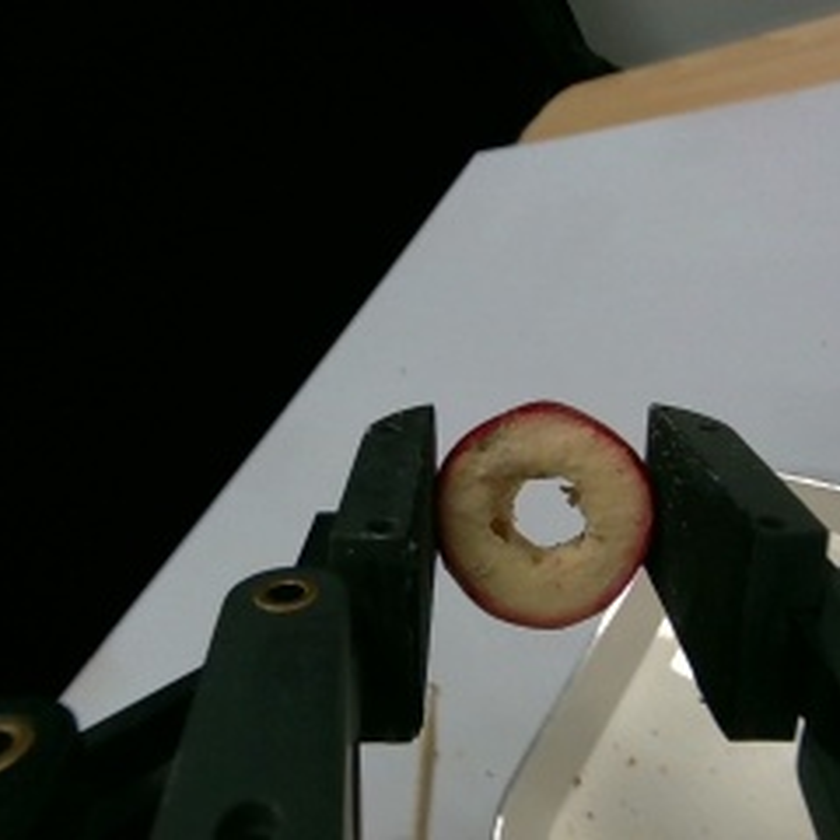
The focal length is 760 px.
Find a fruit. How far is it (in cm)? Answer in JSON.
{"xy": [540, 586], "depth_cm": 8.1}
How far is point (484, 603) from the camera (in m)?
0.082
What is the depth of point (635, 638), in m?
0.243
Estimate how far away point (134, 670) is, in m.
0.441
